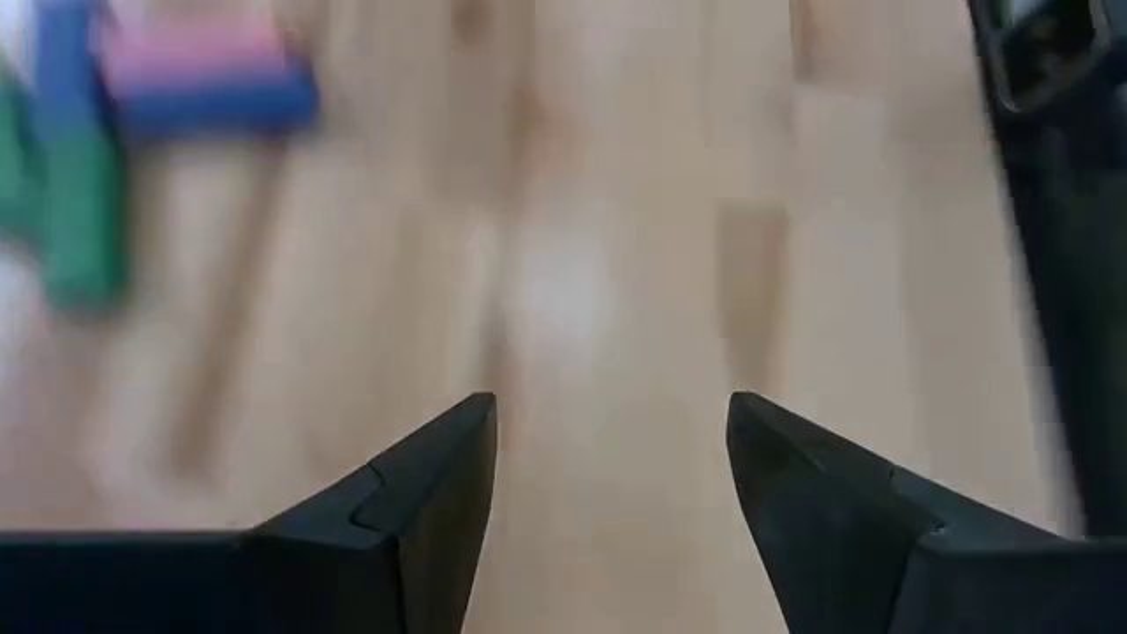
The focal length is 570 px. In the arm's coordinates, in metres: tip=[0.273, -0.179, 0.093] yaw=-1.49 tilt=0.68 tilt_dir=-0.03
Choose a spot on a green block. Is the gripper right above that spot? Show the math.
Green block: at (83, 252)
Spot straight below the gripper: (570, 465)
Offset right in the image ≈ -0.180 m
Offset up in the image ≈ 0.073 m
Image right, in the arm's axes = (cos(yaw), sin(yaw)) = (cos(-1.49), sin(-1.49)) = (0.081, -0.997)
Image up, in the arm's axes = (-sin(yaw), cos(yaw)) = (0.997, 0.081)
Move = offset right × image right + offset up × image up = -0.180 × (0.081, -0.997) + 0.073 × (0.997, 0.081) = (0.058, 0.185) m
Goal = tip + move = (0.273, -0.179) + (0.058, 0.185) = (0.331, 0.006) m
Distance to move = √(0.058² + 0.185²) = 0.194 m
Lined up (within 0.02 m)? 0.194 ≥ 0.02, so no
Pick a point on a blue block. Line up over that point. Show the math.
Blue block: at (243, 104)
Spot straight below the gripper: (570, 465)
Offset right in the image ≈ -0.133 m
Offset up in the image ≈ 0.138 m
Image right, in the arm's axes = (cos(yaw), sin(yaw)) = (cos(-1.49), sin(-1.49)) = (0.081, -0.997)
Image up, in the arm's axes = (-sin(yaw), cos(yaw)) = (0.997, 0.081)
Move = offset right × image right + offset up × image up = -0.133 × (0.081, -0.997) + 0.138 × (0.997, 0.081) = (0.127, 0.144) m
Goal = tip + move = (0.273, -0.179) + (0.127, 0.144) = (0.400, -0.035) m
Distance to move = √(0.127² + 0.144²) = 0.192 m
Lined up to begin with (within 0.02 m)? 0.192 ≥ 0.02, so no
